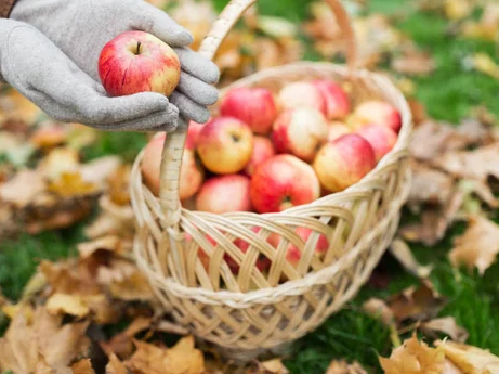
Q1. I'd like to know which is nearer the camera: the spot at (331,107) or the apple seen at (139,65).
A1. the apple seen at (139,65)

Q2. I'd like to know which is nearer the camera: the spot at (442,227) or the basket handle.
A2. the basket handle

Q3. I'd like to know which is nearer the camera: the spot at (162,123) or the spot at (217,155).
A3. the spot at (162,123)

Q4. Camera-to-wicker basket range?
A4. 0.851 m

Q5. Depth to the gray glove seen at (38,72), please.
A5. 0.773 m

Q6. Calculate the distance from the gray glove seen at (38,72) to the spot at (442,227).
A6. 0.519 m

